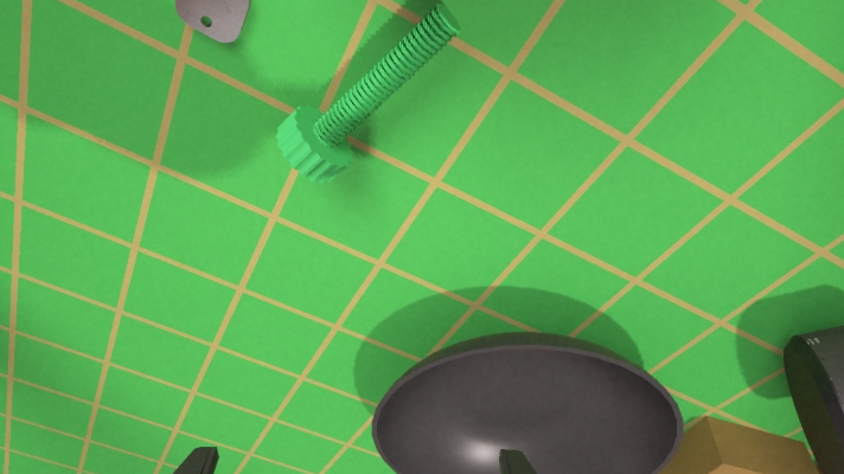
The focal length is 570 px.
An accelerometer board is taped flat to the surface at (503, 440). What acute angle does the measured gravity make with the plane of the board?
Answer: Approximately 63 degrees.
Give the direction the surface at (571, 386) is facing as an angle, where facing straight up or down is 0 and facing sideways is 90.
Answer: Approximately 0 degrees.
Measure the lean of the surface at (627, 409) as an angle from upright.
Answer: Approximately 54 degrees.
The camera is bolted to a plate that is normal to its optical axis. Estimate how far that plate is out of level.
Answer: Approximately 39 degrees.
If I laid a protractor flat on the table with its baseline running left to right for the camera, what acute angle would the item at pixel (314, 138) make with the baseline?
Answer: Approximately 44 degrees.
